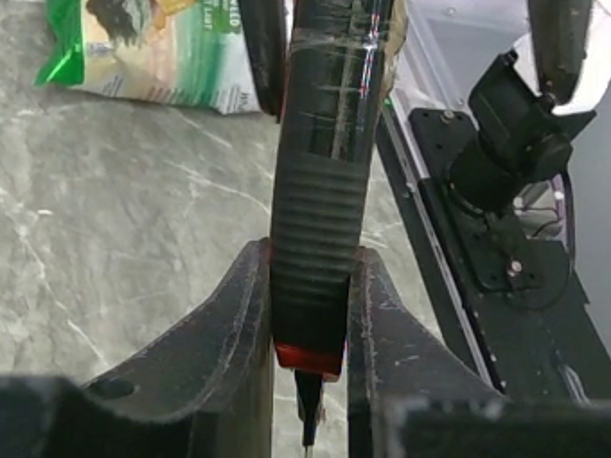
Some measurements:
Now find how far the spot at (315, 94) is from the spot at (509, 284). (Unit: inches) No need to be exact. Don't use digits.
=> nineteen inches
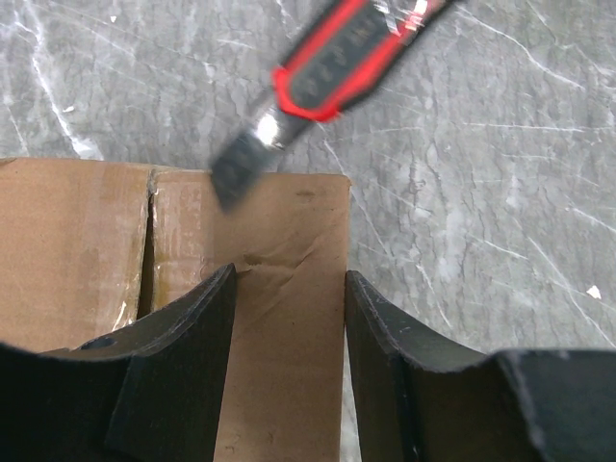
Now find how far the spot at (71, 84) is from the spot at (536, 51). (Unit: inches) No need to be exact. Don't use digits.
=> fourteen inches
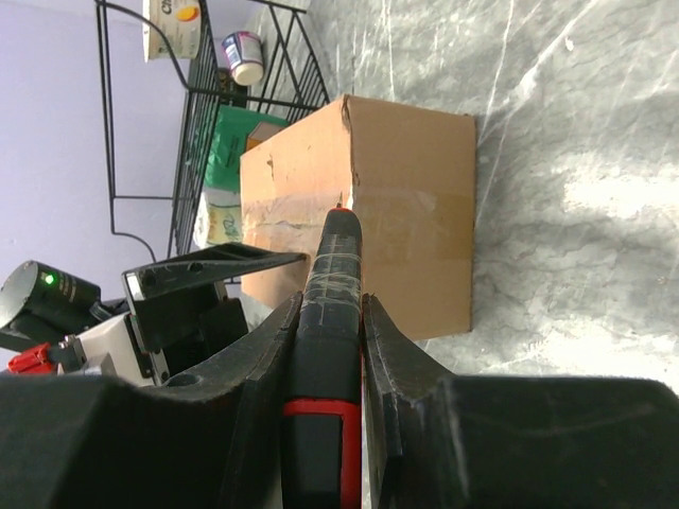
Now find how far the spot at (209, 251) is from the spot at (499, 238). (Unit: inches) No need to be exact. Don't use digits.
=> nine inches
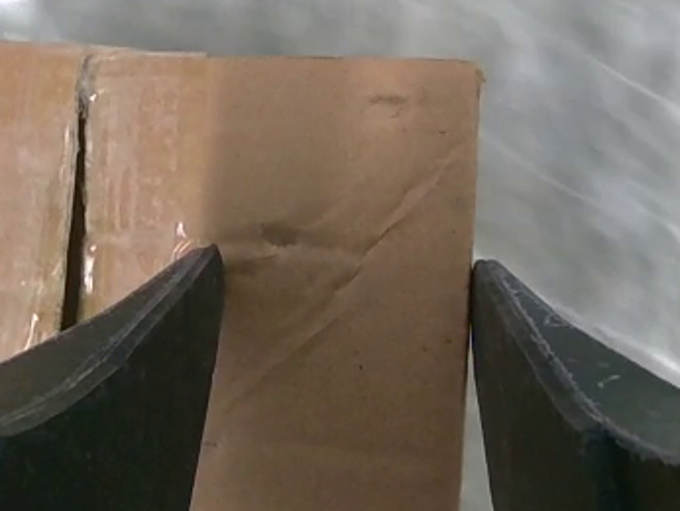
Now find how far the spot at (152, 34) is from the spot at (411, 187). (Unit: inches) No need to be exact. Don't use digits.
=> six inches
